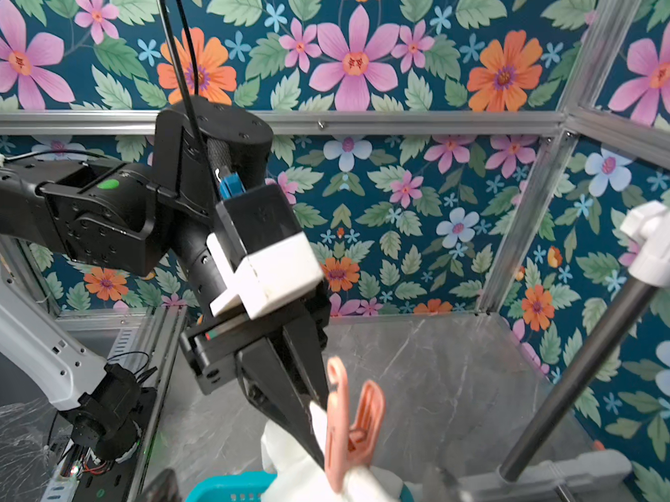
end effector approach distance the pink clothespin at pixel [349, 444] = 5cm
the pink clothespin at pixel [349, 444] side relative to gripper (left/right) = right
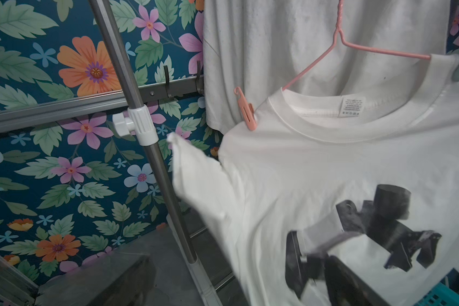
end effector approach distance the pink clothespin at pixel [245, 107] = 25cm
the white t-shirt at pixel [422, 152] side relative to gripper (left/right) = right
